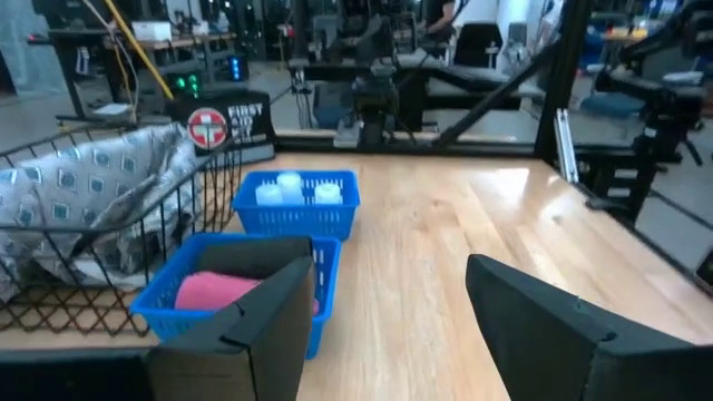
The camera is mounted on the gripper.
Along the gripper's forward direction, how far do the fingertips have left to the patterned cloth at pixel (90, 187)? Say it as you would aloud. two hundred forty-six millimetres
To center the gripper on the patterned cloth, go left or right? left
